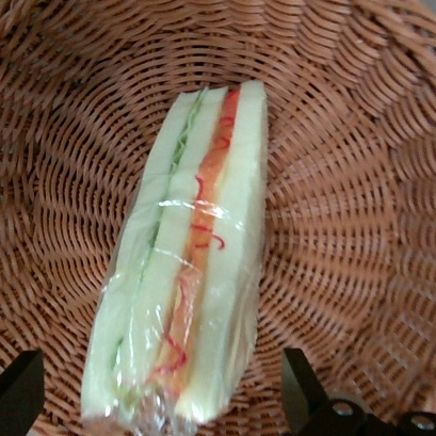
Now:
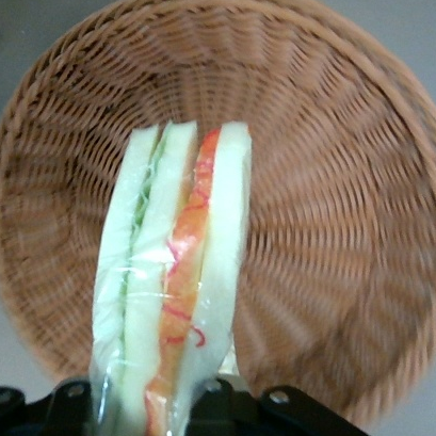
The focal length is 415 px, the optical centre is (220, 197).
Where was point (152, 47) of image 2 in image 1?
[127, 6]
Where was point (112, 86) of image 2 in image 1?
[78, 56]
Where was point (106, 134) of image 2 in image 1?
[73, 115]
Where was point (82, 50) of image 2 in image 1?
[37, 6]
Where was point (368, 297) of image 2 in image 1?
[384, 313]
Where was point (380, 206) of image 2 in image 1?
[401, 204]
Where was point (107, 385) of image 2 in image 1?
on the gripper
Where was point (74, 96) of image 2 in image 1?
[30, 67]
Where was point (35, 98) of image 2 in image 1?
out of view
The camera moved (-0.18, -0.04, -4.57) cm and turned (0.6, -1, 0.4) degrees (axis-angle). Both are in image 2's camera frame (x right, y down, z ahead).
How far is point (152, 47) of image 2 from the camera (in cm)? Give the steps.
Same point in image 1: (127, 6)
Lens distortion: small
With the camera's turn undone = (127, 6) rotated by (-0.6, 1, -0.4) degrees = (134, 13)
Parallax in y = 13 - 47 = -34 px
Pixels from centre = 13 - 197 = -184 px
Depth = (focal length · move down - pixels from centre · move ahead) / parallax = (415 · (-0.04) - (-184) · (-4.57)) / (-34) = (-16.6 - 840.88) / (-34) = -857.48 / (-34) = 25.2 cm
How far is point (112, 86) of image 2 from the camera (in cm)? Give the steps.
Same point in image 1: (78, 56)
Lens distortion: small
With the camera's turn undone = (78, 56) rotated by (-0.6, 1, -0.4) degrees = (86, 63)
Parallax in x = 86 - 112 = -26 px
Pixels from centre = 86 - 220 = -134 px
Depth = (focal length · move right - pixels from centre · move ahead) / parallax = (415 · (-0.18) - (-134) · (-4.57)) / (-26) = (-74.7 - 612.38) / (-26) = -687.08 / (-26) = 26.4 cm
